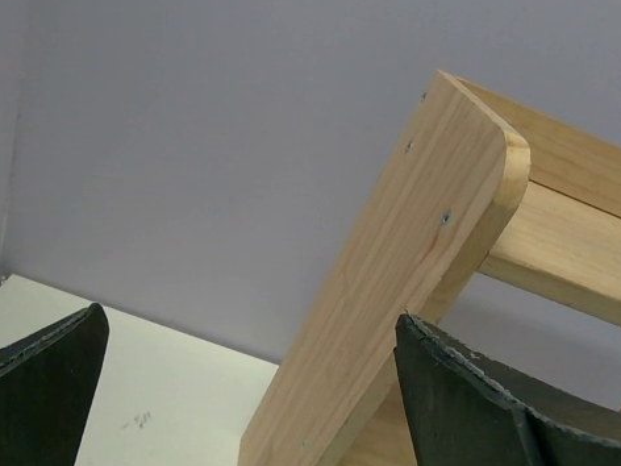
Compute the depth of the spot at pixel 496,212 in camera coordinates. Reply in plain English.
The spot at pixel 496,212 sits about 26.7 centimetres away.
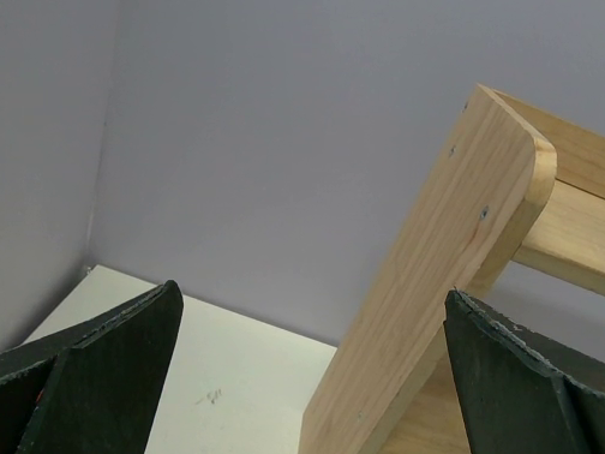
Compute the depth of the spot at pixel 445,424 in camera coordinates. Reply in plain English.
The spot at pixel 445,424 sits about 42.1 centimetres away.
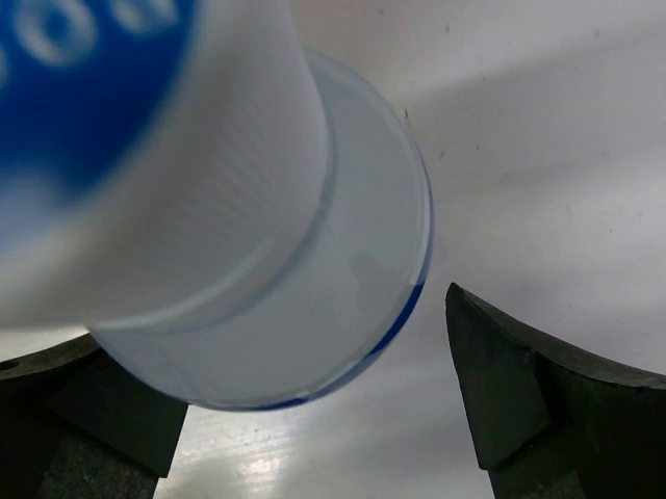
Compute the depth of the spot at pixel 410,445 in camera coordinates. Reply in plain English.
The spot at pixel 410,445 sits about 20.7 centimetres away.
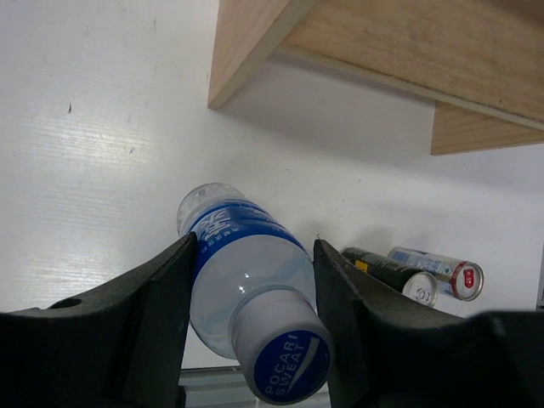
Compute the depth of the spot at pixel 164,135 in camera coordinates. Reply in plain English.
The spot at pixel 164,135 sits about 41.5 centimetres away.
